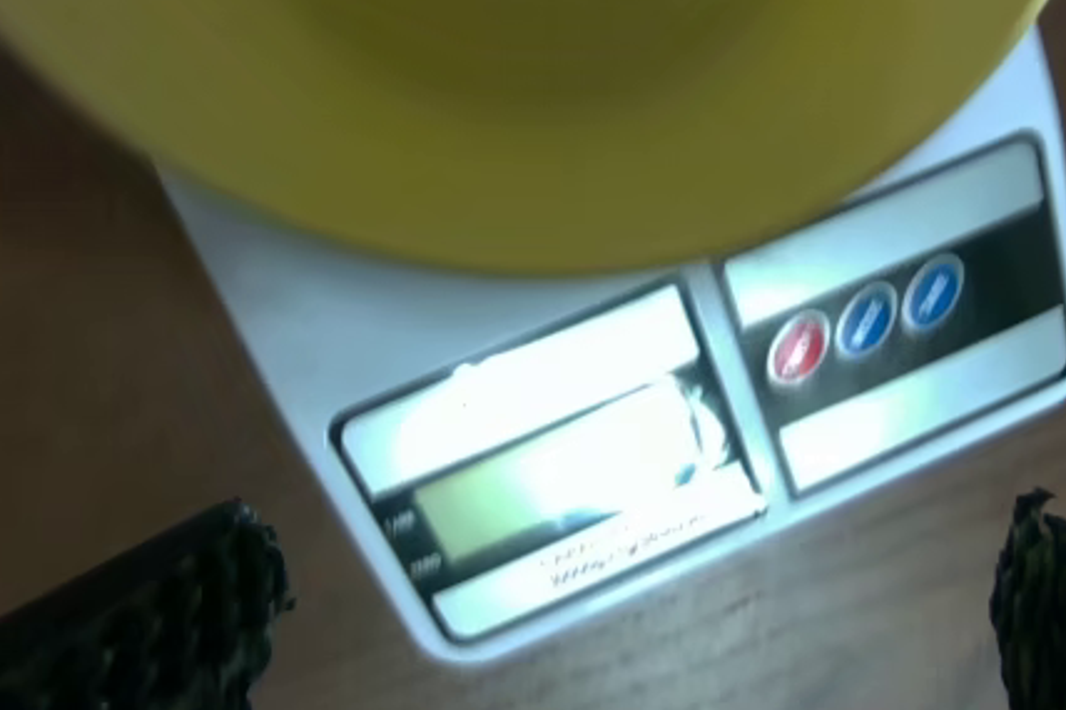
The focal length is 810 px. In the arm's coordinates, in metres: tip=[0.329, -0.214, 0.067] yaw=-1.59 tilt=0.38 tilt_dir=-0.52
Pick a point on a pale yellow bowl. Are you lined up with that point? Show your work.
Pale yellow bowl: at (536, 48)
Spot straight below the gripper: (585, 422)
Gap right in the image ≈ -0.010 m
Gap up in the image ≈ 0.064 m
Image right, in the arm's axes = (cos(yaw), sin(yaw)) = (cos(-1.59), sin(-1.59)) = (-0.019, -1.000)
Image up, in the arm's axes = (-sin(yaw), cos(yaw)) = (1.000, -0.019)
Move = gap right × image right + gap up × image up = -0.010 × (-0.019, -1.000) + 0.064 × (1.000, -0.019) = (0.064, 0.009) m
New position = tip + move = (0.329, -0.214) + (0.064, 0.009) = (0.393, -0.205) m
Length of the move = √(0.064² + 0.009²) = 0.065 m
Lined up (within 0.02 m)? 0.065 ≥ 0.02, so no
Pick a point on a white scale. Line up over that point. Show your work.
White scale: at (566, 434)
Spot straight below the gripper: (585, 422)
Gap right in the image ≈ -0.004 m
Gap up in the image ≈ -0.002 m
Image right, in the arm's axes = (cos(yaw), sin(yaw)) = (cos(-1.59), sin(-1.59)) = (-0.019, -1.000)
Image up, in the arm's axes = (-sin(yaw), cos(yaw)) = (1.000, -0.019)
Move = gap right × image right + gap up × image up = -0.004 × (-0.019, -1.000) + (-0.002) × (1.000, -0.019) = (-0.002, 0.004) m
New position = tip + move = (0.329, -0.214) + (-0.002, 0.004) = (0.327, -0.210) m
Length of the move = √((-0.002)² + 0.004²) = 0.004 m
Lined up before the move (within 0.02 m)? 0.004 < 0.02, so yes
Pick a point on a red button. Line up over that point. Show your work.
Red button: at (798, 350)
Spot straight below the gripper: (585, 422)
Gap right in the image ≈ 0.041 m
Gap up in the image ≈ 0.013 m
Image right, in the arm's axes = (cos(yaw), sin(yaw)) = (cos(-1.59), sin(-1.59)) = (-0.019, -1.000)
Image up, in the arm's axes = (-sin(yaw), cos(yaw)) = (1.000, -0.019)
Move = gap right × image right + gap up × image up = 0.041 × (-0.019, -1.000) + 0.013 × (1.000, -0.019) = (0.012, -0.041) m
New position = tip + move = (0.329, -0.214) + (0.012, -0.041) = (0.341, -0.255) m
Length of the move = √(0.012² + (-0.041)²) = 0.043 m
Lined up before the move (within 0.02 m)? 0.043 ≥ 0.02, so no
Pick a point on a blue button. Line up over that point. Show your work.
Blue button: at (930, 300)
Spot straight below the gripper: (585, 422)
Gap right in the image ≈ 0.068 m
Gap up in the image ≈ 0.021 m
Image right, in the arm's axes = (cos(yaw), sin(yaw)) = (cos(-1.59), sin(-1.59)) = (-0.019, -1.000)
Image up, in the arm's axes = (-sin(yaw), cos(yaw)) = (1.000, -0.019)
Move = gap right × image right + gap up × image up = 0.068 × (-0.019, -1.000) + 0.021 × (1.000, -0.019) = (0.020, -0.068) m
New position = tip + move = (0.329, -0.214) + (0.020, -0.068) = (0.349, -0.282) m
Length of the move = √(0.020² + (-0.068)²) = 0.071 m
Lined up before the move (within 0.02 m)? 0.071 ≥ 0.02, so no
